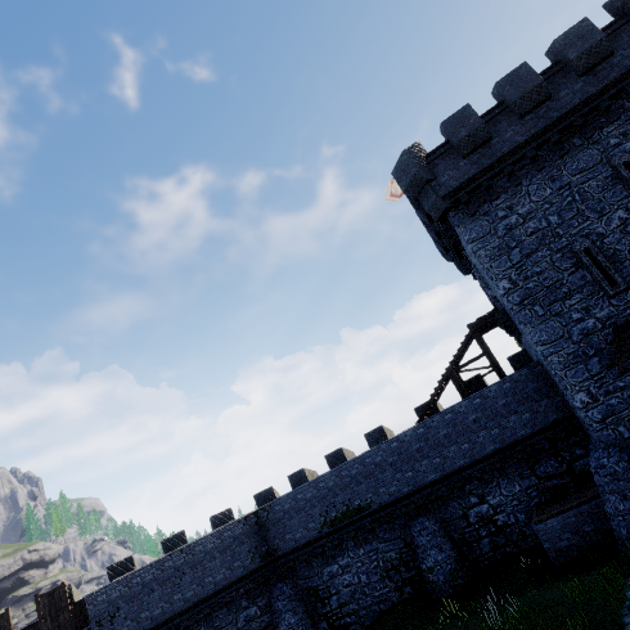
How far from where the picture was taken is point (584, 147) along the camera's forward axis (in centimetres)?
1512

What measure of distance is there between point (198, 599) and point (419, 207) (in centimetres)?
2175

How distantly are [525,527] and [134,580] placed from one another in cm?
1817

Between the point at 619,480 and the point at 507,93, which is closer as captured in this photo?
the point at 619,480

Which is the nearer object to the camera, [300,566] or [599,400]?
[599,400]

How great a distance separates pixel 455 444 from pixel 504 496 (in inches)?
118

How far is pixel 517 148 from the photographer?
15844 millimetres

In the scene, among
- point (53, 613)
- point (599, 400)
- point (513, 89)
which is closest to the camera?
point (599, 400)

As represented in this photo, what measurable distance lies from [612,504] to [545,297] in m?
7.32

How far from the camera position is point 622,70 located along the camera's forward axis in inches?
570

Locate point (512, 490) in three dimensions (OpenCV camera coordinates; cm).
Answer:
(876, 778, 1750)

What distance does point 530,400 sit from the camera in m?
17.3

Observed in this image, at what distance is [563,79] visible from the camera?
1542 cm

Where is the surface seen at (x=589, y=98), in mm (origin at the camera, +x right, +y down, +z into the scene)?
(10481, -8261, 14868)

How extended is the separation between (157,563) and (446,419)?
15.7m

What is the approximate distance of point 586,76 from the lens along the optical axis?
15.0 m

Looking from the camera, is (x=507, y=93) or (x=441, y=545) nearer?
(x=507, y=93)

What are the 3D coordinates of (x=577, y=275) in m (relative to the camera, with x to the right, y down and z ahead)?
(9.81, -1.46, 14.53)

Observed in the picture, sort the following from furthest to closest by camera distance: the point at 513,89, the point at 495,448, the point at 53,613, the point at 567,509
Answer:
the point at 53,613 → the point at 495,448 → the point at 513,89 → the point at 567,509

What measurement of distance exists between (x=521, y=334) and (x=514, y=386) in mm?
2334

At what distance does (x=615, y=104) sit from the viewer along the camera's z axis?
48.7 feet

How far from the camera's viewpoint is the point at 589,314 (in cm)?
1417

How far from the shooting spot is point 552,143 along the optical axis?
1556 centimetres
